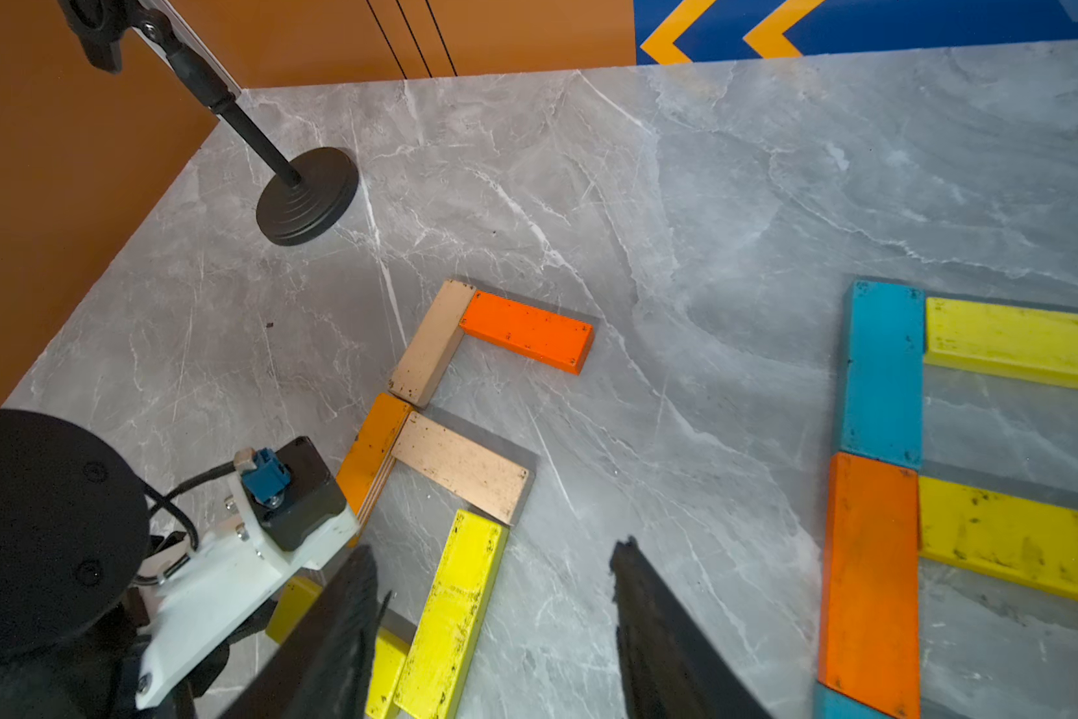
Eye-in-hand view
the spare blue block estimated length: 8.9 centimetres
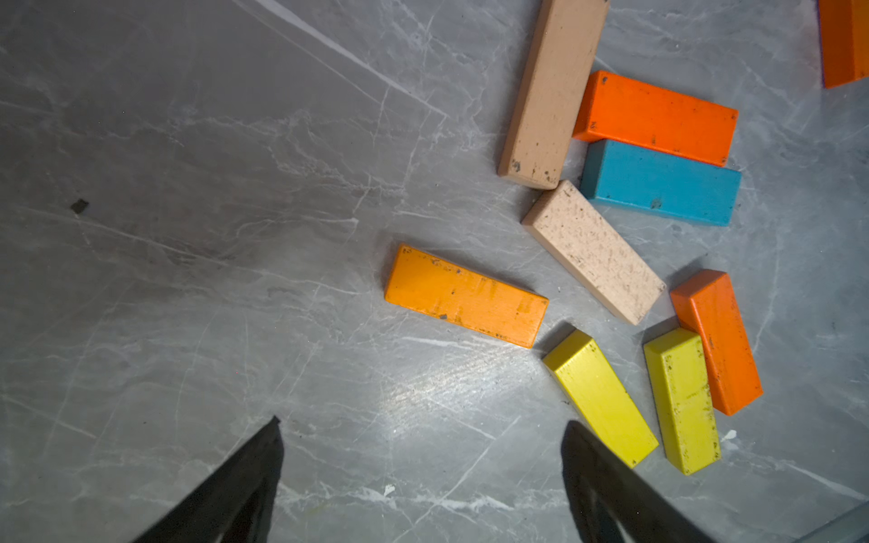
the orange-yellow block estimated length: 8.6 centimetres
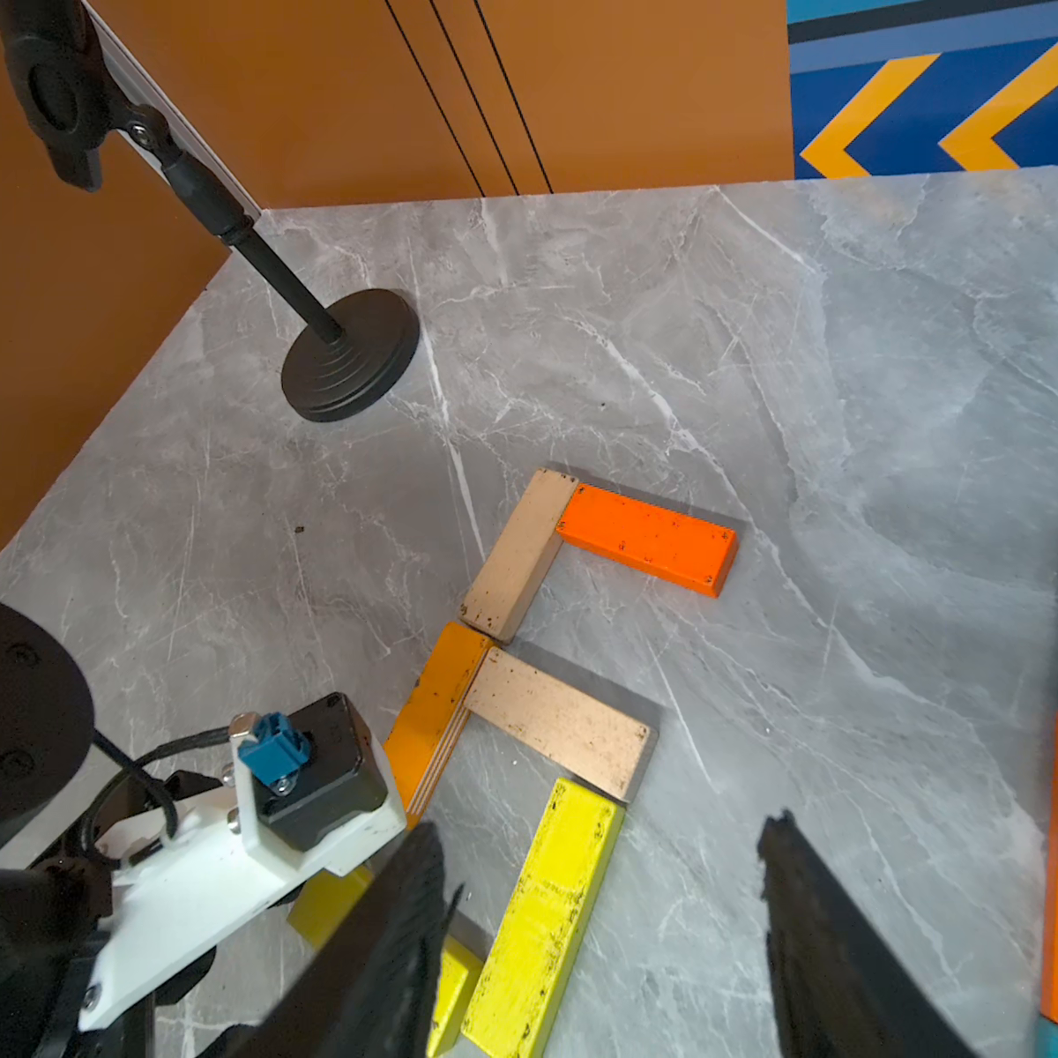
the red-orange block at 646,540 estimated length: 9.1 centimetres
